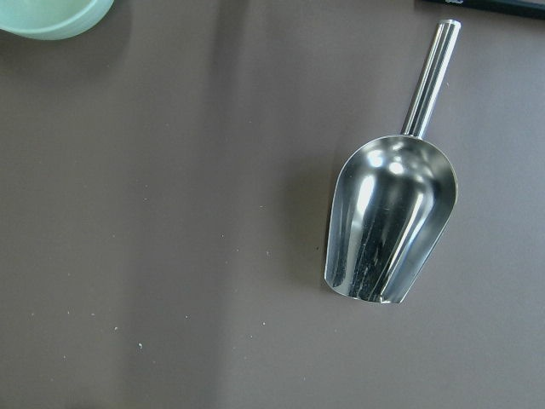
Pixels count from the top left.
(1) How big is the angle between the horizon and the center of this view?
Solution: 89°
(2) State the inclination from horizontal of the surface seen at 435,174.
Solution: 38°
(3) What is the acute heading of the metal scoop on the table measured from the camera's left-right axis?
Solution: 81°
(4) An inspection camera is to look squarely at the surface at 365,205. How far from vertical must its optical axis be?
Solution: 11°
